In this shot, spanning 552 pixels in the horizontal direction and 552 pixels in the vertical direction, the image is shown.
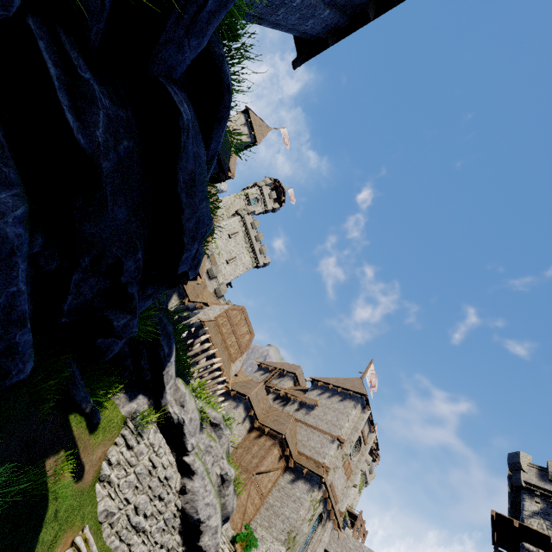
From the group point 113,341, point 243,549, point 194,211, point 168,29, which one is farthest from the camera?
point 243,549

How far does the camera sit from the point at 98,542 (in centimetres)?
773

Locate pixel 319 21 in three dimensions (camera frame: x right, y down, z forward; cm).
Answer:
(135, -788, 853)

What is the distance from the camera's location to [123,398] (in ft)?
28.6

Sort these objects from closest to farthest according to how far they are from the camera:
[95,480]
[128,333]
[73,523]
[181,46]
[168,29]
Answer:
[168,29] → [181,46] → [128,333] → [73,523] → [95,480]

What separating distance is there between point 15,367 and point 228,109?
16.0ft

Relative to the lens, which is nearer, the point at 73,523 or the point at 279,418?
the point at 73,523

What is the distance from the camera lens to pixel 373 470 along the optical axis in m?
61.5

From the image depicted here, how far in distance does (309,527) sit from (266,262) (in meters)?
39.3

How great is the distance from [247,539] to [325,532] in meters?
8.49

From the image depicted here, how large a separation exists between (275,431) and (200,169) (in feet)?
79.7

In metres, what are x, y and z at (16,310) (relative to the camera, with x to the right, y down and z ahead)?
(-3.03, 0.41, 3.22)

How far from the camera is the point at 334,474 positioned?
23.4 metres

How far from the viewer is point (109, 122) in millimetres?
2928

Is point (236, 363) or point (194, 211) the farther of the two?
point (236, 363)

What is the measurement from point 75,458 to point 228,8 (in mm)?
9598

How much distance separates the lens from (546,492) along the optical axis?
23.9 m

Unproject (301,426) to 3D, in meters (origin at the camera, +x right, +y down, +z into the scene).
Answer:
(2.50, 14.80, 27.14)

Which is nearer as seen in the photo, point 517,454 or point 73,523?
point 73,523

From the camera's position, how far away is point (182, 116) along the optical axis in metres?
3.17

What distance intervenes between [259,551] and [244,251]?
3973 centimetres

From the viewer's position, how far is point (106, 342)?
613 cm

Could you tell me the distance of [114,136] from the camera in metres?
2.98
